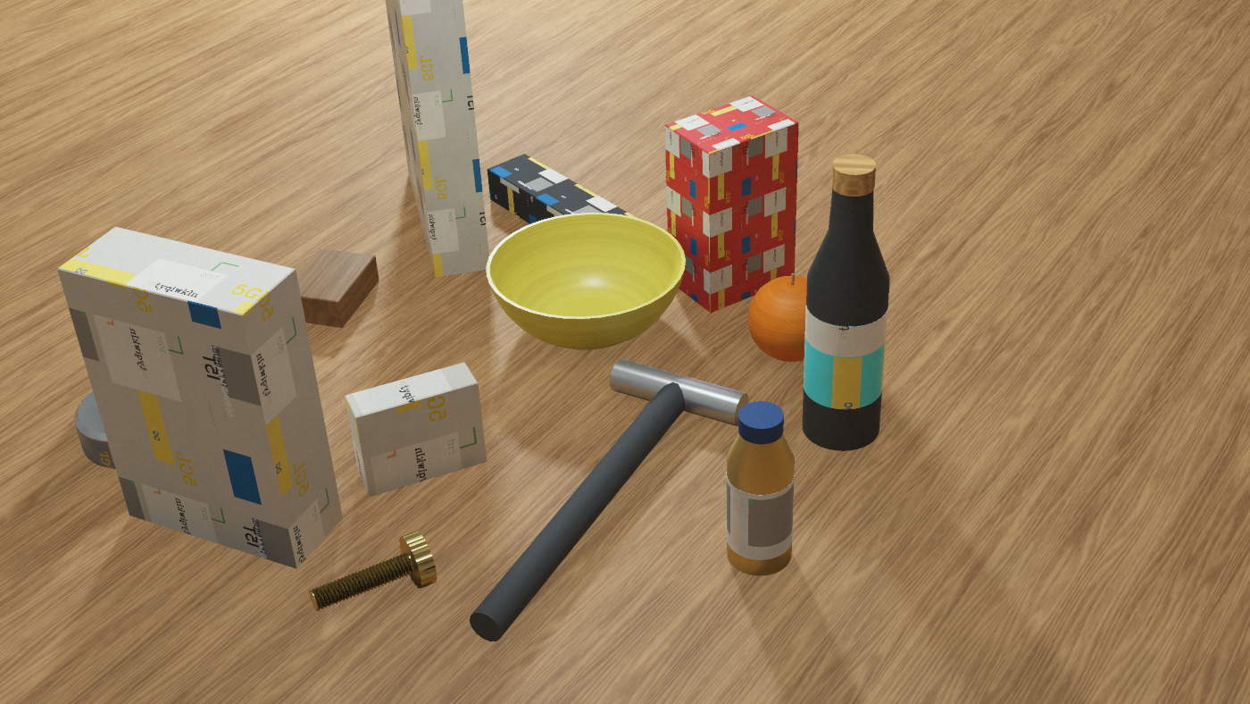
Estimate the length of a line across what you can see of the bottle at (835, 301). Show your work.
Real span ≈ 5.8 cm
Endpoints: (807, 300), (888, 305)
Span in pixels = sqrt((888 - 807)^2 + (305 - 300)^2) = 81 px
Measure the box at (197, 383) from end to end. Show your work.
Real span ≈ 22.9 cm
Endpoints: (170, 240), (229, 547)
Span in pixels = sqrt((229 - 170)^2 + (547 - 240)^2) = 313 px
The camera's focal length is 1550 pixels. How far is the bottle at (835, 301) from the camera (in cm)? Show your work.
Depth = focal length * real span / span in pixels = 1550 * 5.8 / 81 = 111.0 cm
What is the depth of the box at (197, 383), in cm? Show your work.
Depth = focal length * real span / span in pixels = 1550 * 22.9 / 313 = 113.4 cm
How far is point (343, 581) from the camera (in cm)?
105.7
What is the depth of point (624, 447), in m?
1.16
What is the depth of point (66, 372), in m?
1.31
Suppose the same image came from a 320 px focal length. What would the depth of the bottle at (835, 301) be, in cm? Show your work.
Depth = focal length * real span / span in pixels = 320 * 5.8 / 81 = 22.9 cm
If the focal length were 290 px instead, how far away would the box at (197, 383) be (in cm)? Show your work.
Depth = focal length * real span / span in pixels = 290 * 22.9 / 313 = 21.2 cm
